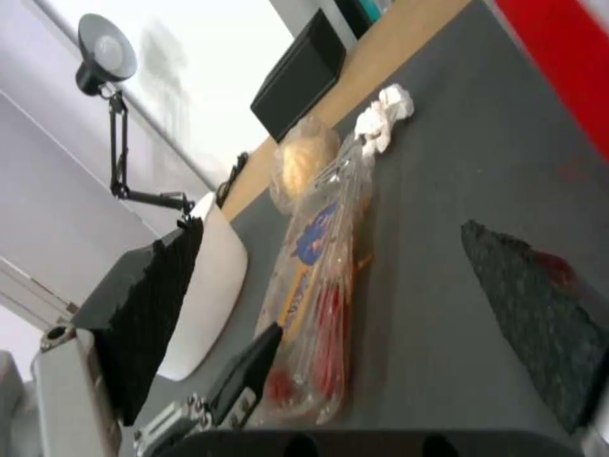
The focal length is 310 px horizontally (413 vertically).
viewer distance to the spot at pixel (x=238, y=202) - 80 cm
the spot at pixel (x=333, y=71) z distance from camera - 63 cm
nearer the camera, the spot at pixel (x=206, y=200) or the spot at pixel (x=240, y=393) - The spot at pixel (x=240, y=393)
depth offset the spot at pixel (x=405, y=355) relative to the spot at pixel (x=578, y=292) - 13 cm
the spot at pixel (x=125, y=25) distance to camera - 85 cm
